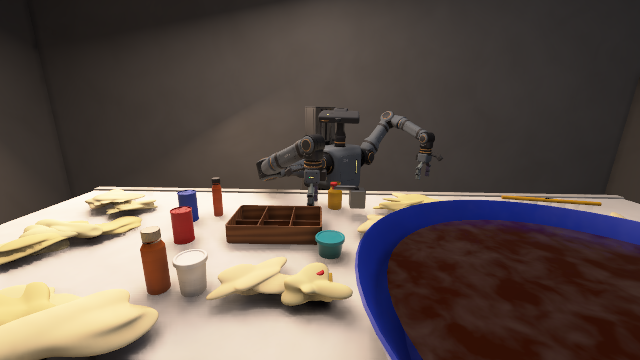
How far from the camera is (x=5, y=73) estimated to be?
1.981m

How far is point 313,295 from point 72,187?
3.036 meters

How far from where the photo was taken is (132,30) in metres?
2.169

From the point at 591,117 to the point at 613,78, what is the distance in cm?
33.4

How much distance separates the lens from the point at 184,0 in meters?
2.116

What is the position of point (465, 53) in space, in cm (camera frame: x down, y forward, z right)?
(-103.3, 221.5, 118.8)

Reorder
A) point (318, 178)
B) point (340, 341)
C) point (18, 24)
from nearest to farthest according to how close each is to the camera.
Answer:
point (340, 341), point (318, 178), point (18, 24)

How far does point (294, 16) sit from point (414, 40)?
980 mm

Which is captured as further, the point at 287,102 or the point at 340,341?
the point at 287,102

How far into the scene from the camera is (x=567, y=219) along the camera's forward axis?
24.82 inches

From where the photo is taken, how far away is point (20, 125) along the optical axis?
2.086 m

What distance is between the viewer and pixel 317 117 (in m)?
1.530

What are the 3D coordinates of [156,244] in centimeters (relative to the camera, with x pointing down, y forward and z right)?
(12.2, 51.4, -31.0)

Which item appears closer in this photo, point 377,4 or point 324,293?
point 324,293

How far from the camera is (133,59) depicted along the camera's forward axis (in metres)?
2.224

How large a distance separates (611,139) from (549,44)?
3.435 feet

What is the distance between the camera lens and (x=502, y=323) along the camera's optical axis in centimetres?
33.3

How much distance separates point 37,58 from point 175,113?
3.729ft

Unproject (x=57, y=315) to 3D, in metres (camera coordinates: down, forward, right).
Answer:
(0.205, 0.410, -0.397)

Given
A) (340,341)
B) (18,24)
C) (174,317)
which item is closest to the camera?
(340,341)

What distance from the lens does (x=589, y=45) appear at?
220.0 centimetres

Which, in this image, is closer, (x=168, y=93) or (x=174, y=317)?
(x=174, y=317)

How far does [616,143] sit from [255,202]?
3204mm
